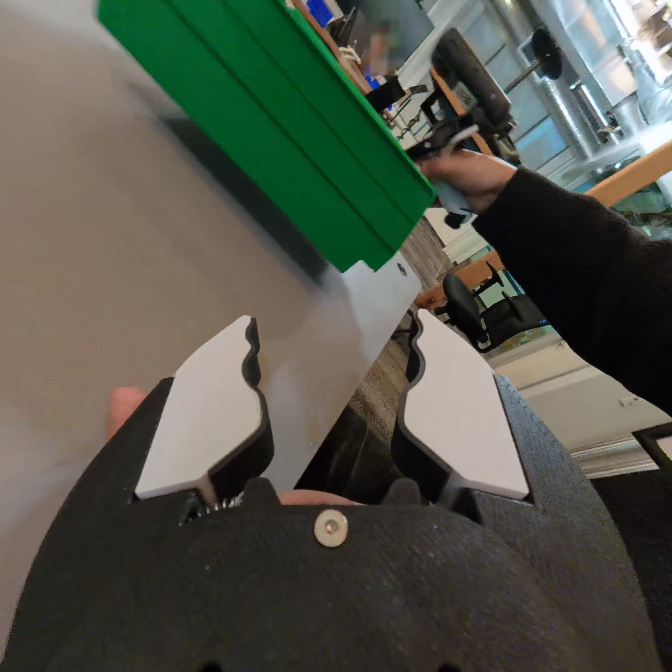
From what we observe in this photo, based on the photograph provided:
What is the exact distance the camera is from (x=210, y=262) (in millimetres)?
222

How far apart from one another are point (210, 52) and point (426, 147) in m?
0.236

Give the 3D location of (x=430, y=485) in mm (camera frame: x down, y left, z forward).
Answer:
(36, -23, 68)

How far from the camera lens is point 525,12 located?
4.121 metres

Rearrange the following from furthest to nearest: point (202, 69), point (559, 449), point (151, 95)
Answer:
point (151, 95) > point (202, 69) > point (559, 449)

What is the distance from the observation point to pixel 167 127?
0.862ft

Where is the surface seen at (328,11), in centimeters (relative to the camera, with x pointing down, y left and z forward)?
(-248.8, 6.0, 216.1)

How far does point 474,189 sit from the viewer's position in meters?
0.356

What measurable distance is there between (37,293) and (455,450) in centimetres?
18.7

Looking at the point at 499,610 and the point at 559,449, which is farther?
the point at 559,449

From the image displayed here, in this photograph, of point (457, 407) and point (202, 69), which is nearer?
point (457, 407)

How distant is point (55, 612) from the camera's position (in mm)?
44

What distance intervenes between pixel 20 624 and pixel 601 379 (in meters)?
3.327

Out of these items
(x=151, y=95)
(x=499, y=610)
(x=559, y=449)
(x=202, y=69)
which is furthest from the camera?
(x=151, y=95)

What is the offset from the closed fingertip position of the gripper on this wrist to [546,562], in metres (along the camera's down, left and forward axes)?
(0.049, -0.037, -0.096)

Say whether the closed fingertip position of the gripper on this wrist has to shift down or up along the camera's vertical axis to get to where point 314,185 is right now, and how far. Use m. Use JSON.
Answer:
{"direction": "up", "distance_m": 0.113}

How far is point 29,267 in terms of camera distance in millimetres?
135

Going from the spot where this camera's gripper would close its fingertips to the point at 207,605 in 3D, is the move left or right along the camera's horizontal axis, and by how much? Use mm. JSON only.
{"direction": "left", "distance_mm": 18}

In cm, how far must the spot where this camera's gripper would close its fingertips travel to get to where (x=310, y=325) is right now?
13.6

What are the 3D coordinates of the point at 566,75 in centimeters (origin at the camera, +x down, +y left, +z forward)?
(-408.0, -361.3, 442.0)

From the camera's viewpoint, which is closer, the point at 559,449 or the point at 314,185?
the point at 559,449

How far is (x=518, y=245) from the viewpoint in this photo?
35.8 centimetres

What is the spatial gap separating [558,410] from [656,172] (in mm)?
1945

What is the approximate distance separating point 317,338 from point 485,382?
0.654 feet

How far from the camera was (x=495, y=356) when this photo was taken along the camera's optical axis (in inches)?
151.84

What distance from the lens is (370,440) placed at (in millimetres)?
359

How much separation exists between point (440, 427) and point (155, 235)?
21.8 cm
